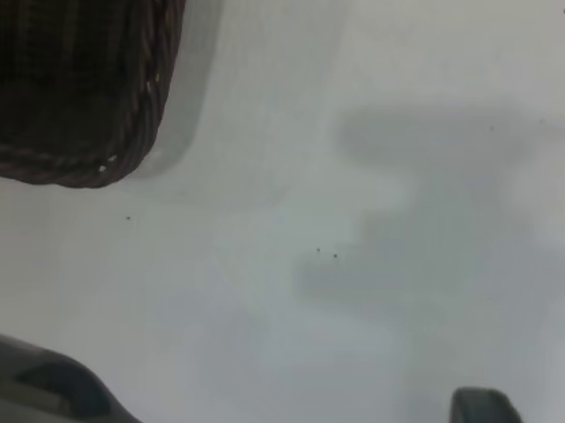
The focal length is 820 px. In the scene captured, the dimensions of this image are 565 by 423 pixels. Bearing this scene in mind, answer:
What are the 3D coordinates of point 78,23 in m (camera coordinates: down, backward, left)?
(-0.096, -0.428, 0.104)

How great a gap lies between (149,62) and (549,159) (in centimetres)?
22.6

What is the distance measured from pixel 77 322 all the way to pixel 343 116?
18.9cm

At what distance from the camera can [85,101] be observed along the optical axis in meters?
0.41

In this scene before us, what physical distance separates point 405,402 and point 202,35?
0.23 metres

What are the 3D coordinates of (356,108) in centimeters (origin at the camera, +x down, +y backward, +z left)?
(-5.6, -45.0, -4.0)

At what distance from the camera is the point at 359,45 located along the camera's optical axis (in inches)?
17.61

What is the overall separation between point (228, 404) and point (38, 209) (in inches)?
6.04

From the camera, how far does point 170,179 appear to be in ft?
1.50

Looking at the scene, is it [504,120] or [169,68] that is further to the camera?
[504,120]

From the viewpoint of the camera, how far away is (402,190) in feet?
1.48

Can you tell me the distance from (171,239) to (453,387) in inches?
7.05

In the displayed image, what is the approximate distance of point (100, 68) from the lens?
42.5 centimetres

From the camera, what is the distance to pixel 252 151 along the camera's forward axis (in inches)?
17.85

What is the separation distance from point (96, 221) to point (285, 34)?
0.15 m

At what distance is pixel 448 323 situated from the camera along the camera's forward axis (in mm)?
456

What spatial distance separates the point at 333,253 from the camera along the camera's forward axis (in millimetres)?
456

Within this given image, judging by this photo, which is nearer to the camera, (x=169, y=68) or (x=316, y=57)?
(x=169, y=68)

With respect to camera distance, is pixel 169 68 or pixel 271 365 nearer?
pixel 169 68

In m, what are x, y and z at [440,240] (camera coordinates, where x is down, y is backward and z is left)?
(0.016, -0.453, -0.087)

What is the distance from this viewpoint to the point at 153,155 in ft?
1.49
